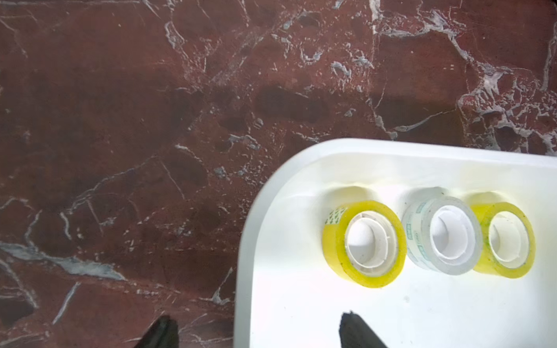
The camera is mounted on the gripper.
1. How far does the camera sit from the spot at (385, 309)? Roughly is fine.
179 mm.
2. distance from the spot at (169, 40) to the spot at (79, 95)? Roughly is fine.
Straight line: 62 mm.
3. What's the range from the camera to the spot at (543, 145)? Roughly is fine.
246 mm, roughly.
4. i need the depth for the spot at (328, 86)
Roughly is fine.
That's 194 mm.
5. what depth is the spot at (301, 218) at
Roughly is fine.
Maybe 171 mm.
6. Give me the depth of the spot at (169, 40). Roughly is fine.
It's about 165 mm away.
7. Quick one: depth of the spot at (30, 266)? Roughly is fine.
Depth: 129 mm.
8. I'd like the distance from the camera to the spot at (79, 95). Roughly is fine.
Looks like 146 mm.
